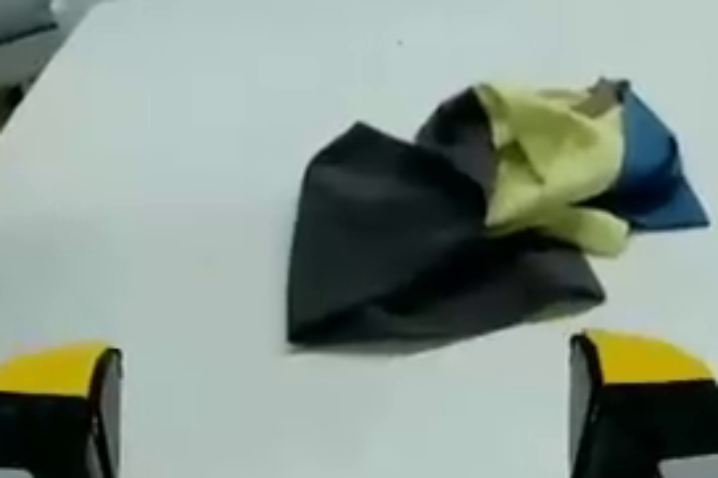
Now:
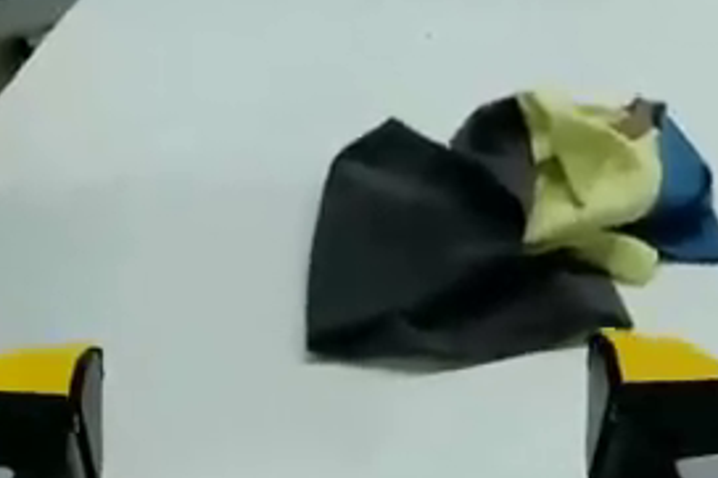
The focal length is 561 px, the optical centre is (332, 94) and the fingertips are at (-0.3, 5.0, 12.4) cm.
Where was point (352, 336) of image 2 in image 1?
[330, 326]
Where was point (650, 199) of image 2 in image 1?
[613, 172]
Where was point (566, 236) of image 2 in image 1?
[531, 215]
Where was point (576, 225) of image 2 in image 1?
[540, 203]
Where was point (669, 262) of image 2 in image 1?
[640, 232]
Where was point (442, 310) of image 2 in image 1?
[415, 296]
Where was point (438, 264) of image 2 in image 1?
[409, 253]
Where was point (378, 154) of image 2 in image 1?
[348, 156]
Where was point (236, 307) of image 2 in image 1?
[223, 312]
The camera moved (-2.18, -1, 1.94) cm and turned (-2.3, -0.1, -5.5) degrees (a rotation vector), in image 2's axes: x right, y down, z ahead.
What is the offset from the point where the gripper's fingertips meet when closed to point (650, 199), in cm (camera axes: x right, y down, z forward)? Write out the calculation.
In image 1: (613, 172)
Lens distortion: too large to triangulate
Depth ≈ 28.6 cm
Right of the camera ≈ 18.6 cm
Down from the camera ≈ 6.1 cm
Offset = (right, down, depth) − fingertips = (18.6, 6.1, 28.6) − (-0.3, 5.0, 12.4) = (18.9, 1.1, 16.2) cm
Between the fingers? no
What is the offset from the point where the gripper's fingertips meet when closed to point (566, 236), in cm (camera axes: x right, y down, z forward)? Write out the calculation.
In image 1: (531, 215)
Lens distortion: too large to triangulate
Depth ≈ 28.1 cm
Right of the camera ≈ 12.8 cm
Down from the camera ≈ 7.7 cm
Offset = (right, down, depth) − fingertips = (12.8, 7.7, 28.1) − (-0.3, 5.0, 12.4) = (13.1, 2.7, 15.7) cm
Between the fingers? no
